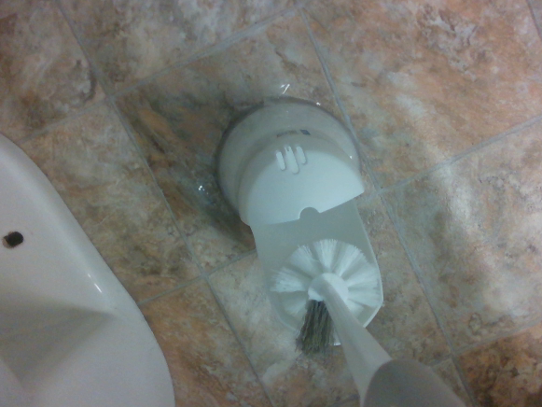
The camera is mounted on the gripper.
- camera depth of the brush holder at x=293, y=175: 0.379 metres
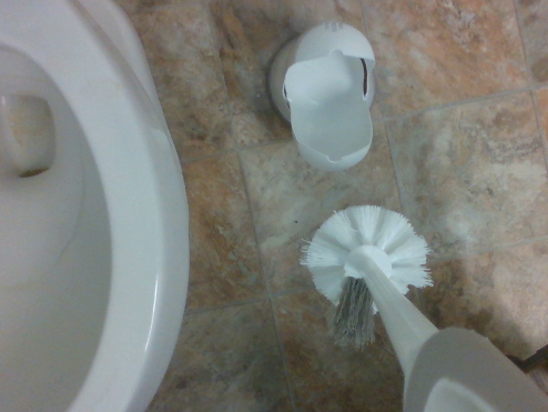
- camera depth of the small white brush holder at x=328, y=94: 0.761 metres
